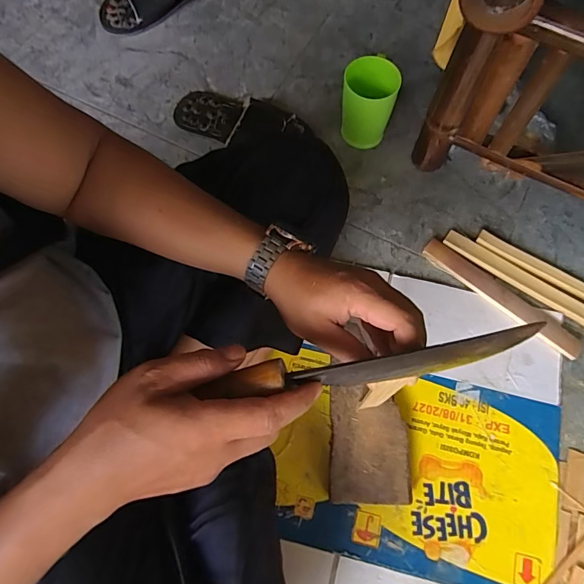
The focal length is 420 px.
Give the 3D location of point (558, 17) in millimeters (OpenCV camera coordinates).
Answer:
(295, -304, 441)

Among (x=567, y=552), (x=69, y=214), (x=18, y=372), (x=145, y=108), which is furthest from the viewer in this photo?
(x=145, y=108)

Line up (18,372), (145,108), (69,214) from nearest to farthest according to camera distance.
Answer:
(18,372), (69,214), (145,108)

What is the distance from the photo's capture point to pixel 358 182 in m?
0.742

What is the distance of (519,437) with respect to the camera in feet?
1.953

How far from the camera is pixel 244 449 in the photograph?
0.289 metres

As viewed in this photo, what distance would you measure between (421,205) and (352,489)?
0.462 metres

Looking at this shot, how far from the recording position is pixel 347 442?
57.3 cm

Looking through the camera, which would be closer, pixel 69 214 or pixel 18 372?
pixel 18 372

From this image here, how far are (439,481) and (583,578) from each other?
0.669 ft

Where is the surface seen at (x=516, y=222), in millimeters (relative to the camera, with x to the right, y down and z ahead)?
(387, -120, 702)

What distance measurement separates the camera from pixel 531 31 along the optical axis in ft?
1.497

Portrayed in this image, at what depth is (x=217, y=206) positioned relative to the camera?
1.302 feet

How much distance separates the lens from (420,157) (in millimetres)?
702

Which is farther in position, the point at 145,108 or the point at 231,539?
the point at 145,108

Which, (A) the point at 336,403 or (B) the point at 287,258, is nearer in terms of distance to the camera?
(B) the point at 287,258

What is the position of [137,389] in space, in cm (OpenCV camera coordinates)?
(-9.7, 6.1, 27.5)

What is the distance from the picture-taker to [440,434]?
1.973ft

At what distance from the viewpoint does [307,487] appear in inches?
23.01

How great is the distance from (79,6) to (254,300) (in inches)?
32.86

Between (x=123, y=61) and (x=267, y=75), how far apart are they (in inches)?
11.37

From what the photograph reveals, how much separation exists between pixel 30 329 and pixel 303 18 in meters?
0.823

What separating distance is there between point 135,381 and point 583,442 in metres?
0.631
